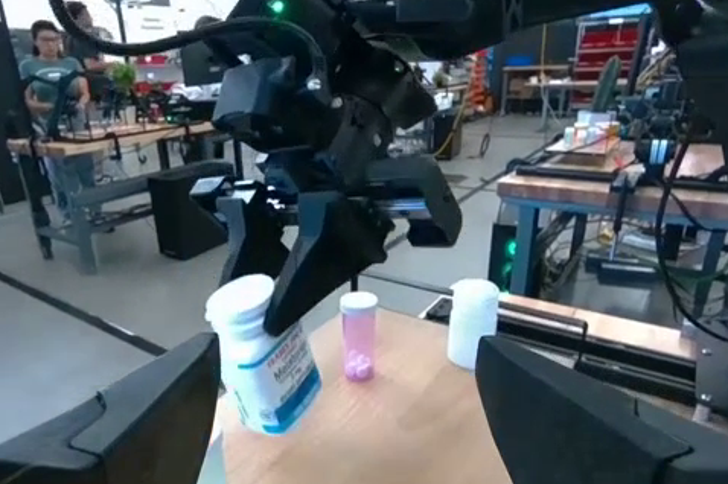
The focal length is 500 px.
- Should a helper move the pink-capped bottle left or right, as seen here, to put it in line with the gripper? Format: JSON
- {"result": "left"}
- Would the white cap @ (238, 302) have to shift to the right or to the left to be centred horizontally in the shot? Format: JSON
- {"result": "right"}
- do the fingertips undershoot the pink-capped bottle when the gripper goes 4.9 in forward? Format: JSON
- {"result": true}
